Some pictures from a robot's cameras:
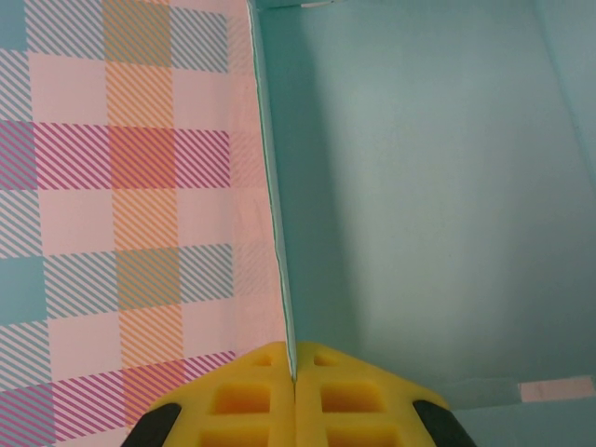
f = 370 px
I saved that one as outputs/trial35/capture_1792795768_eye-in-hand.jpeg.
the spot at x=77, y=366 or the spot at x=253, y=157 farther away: The spot at x=77, y=366.
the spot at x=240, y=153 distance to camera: 492 millimetres.
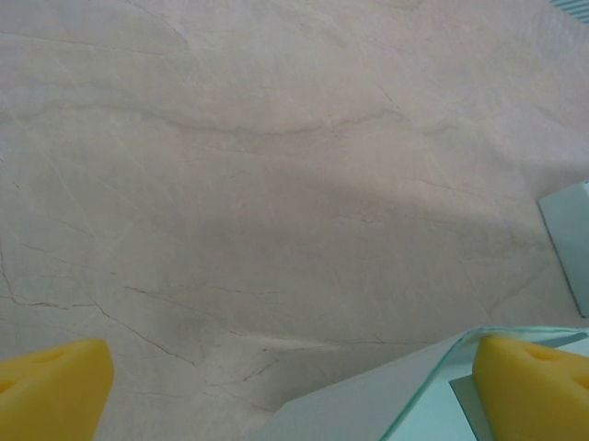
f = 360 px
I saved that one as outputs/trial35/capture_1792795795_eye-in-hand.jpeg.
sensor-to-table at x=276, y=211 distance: 232 millimetres.
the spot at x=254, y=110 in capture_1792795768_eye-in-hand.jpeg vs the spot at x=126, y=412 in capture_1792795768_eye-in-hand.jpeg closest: The spot at x=254, y=110 in capture_1792795768_eye-in-hand.jpeg.
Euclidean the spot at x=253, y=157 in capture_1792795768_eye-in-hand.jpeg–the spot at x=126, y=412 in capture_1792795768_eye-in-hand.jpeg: 422 millimetres.
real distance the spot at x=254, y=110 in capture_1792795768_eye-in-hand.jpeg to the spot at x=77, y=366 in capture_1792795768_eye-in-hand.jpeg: 429 millimetres.
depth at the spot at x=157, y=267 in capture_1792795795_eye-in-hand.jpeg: 198 millimetres.
